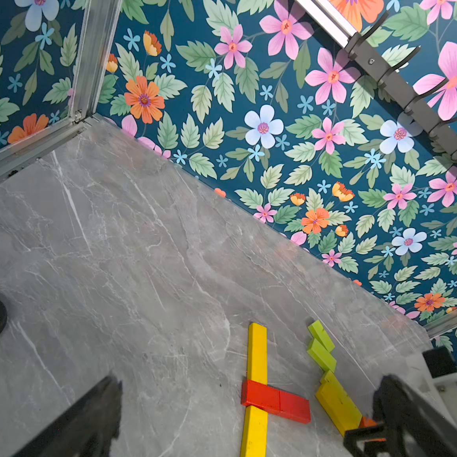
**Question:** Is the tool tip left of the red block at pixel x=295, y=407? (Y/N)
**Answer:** Y

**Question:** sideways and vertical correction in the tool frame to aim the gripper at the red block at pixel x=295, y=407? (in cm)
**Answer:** 6.1 cm right, 31.0 cm down

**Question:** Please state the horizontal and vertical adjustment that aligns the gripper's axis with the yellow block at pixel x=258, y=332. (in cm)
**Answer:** 0.4 cm right, 24.5 cm down

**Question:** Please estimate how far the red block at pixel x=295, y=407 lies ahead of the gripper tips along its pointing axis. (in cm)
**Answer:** ~19.0 cm

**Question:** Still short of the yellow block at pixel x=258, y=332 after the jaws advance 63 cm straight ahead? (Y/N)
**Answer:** N

